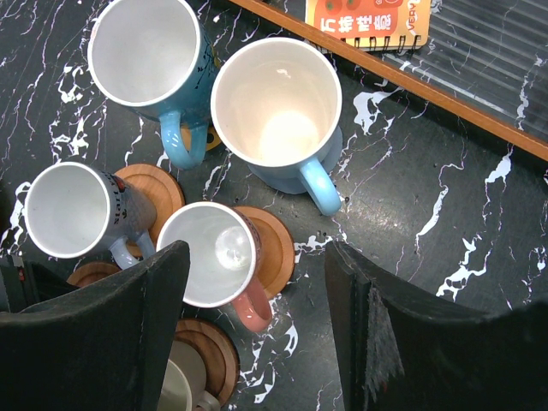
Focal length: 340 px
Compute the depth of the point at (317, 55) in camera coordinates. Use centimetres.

20.5 cm

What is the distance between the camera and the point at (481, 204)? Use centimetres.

28.5 cm

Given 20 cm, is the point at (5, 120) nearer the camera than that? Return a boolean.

false

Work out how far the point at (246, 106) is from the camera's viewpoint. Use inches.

9.9 in

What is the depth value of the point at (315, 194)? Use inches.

8.2 in

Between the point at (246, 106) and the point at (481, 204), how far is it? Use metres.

0.213 m

